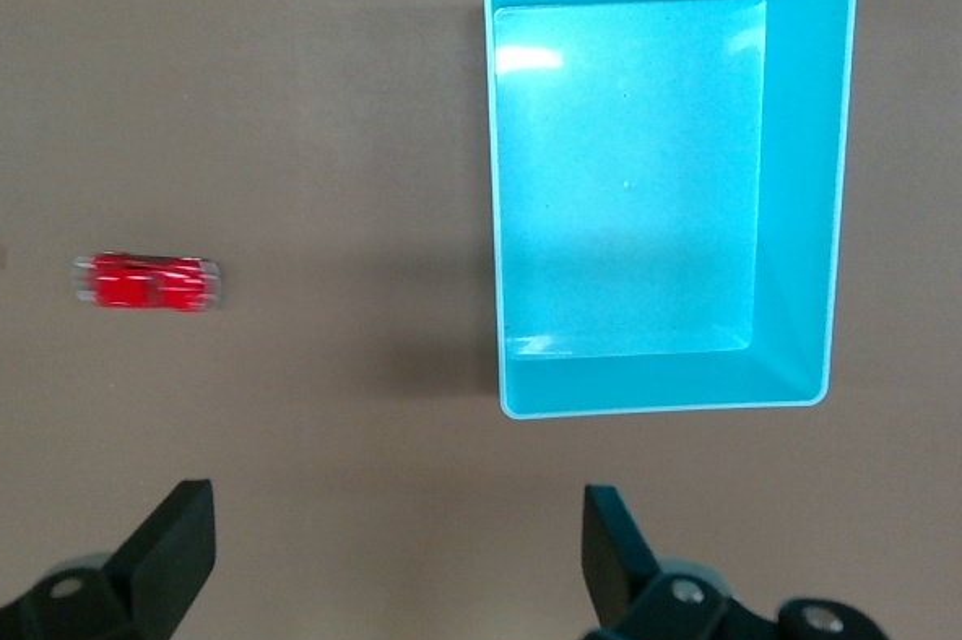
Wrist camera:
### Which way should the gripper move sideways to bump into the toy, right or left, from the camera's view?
left

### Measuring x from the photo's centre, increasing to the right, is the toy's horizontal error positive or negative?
negative

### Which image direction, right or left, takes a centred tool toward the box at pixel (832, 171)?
right

